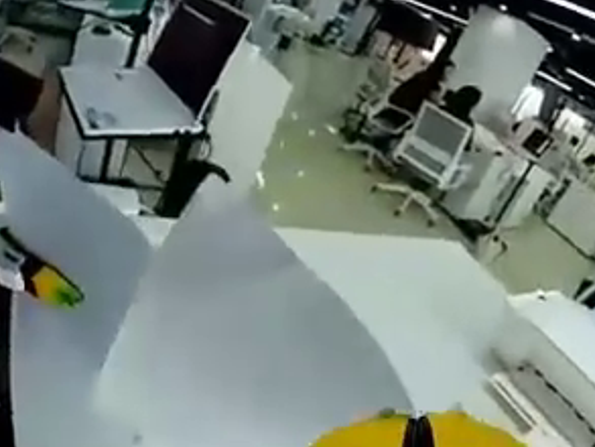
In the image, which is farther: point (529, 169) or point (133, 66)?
point (529, 169)

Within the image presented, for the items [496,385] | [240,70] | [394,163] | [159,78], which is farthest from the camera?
[394,163]

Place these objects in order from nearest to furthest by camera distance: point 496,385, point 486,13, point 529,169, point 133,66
point 496,385, point 133,66, point 529,169, point 486,13

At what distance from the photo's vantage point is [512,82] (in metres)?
4.755

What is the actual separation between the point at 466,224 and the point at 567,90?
108.88 inches

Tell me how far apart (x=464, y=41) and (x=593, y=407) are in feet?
17.478

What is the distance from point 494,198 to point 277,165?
2.015 meters

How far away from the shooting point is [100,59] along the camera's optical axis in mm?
1770

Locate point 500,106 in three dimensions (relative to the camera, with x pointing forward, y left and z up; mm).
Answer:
(4911, -2550, 1536)

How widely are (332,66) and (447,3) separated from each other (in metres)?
1.828

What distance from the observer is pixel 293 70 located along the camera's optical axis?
5.471 metres

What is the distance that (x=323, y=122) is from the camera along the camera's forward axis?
479.6 centimetres

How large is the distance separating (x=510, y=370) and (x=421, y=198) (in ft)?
9.505

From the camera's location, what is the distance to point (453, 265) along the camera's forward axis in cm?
113.6

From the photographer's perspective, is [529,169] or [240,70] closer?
[240,70]

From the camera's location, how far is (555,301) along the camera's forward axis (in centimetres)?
81.6

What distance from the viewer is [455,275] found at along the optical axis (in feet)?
3.581

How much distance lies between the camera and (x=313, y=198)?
3.078 m

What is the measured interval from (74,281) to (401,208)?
3373 millimetres

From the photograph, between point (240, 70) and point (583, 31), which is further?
point (583, 31)

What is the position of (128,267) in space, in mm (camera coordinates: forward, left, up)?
(299, 126, -31)

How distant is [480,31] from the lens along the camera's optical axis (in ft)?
15.652

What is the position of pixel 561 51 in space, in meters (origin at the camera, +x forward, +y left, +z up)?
(4.558, -3.369, 2.352)
